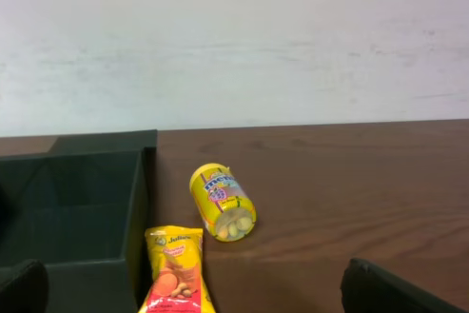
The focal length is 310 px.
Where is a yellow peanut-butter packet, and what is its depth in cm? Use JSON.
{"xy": [177, 310], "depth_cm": 24.9}
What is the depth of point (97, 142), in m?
0.589
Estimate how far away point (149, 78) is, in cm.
57.2
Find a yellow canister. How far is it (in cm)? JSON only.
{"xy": [225, 205], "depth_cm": 31.2}
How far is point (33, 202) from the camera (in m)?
0.399
